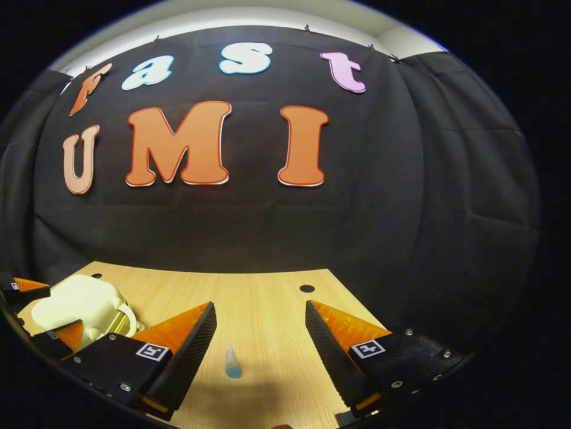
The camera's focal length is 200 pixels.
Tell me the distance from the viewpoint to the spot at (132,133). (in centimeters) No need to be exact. I'd estimate 43 cm.
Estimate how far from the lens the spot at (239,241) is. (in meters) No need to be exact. It's roughly 0.64 m from the lens.
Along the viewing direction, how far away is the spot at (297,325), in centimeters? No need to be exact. I'd estimate 41 cm.
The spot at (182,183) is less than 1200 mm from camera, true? yes
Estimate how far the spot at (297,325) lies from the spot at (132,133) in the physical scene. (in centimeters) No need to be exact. Around 82 cm, point to point.
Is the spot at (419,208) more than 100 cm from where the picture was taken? no
